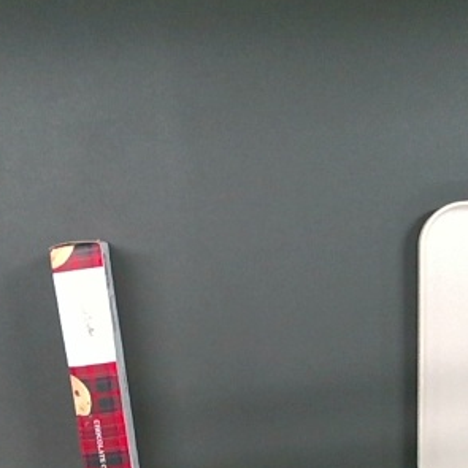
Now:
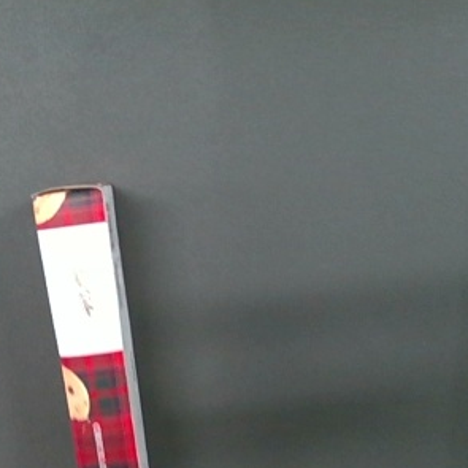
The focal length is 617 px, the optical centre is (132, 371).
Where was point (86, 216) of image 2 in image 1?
[88, 262]
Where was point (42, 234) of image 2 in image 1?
[56, 275]
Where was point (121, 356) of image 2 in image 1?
[115, 366]
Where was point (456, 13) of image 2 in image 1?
[357, 118]
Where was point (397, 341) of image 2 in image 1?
[333, 360]
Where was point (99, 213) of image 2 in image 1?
[98, 260]
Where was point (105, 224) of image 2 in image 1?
[102, 268]
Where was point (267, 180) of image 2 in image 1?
[225, 237]
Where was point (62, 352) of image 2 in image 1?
[70, 365]
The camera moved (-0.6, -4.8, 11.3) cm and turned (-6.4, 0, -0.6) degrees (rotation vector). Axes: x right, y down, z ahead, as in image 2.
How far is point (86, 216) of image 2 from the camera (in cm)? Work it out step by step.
Same point in image 1: (88, 262)
Lens distortion: small
Without the rotation = (88, 262) rotated by (6.4, 0, 0.6) degrees = (88, 189)
Disparity in y = 189 - 216 = -27 px
Pixels from centre = 189 - 371 = -182 px
Depth = (focal length * move down - pixels from centre * move ahead) / disparity = (617 * (-4.8) - (-182) * 11.3) / (-27) = (-2961.6 - (-2056.6)) / (-27) = -905 / (-27) = 33.5 cm
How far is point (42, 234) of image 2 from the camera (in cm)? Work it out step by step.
Same point in image 1: (56, 275)
Lens distortion: small
Without the rotation = (56, 275) rotated by (6.4, 0, 0.6) degrees = (56, 202)
Disparity in y = 202 - 234 = -32 px
Pixels from centre = 202 - 371 = -169 px
Depth = (focal length * move down - pixels from centre * move ahead) / disparity = (617 * (-4.8) - (-169) * 11.3) / (-32) = (-2961.6 - (-1909.7)) / (-32) = -1051.9 / (-32) = 32.9 cm
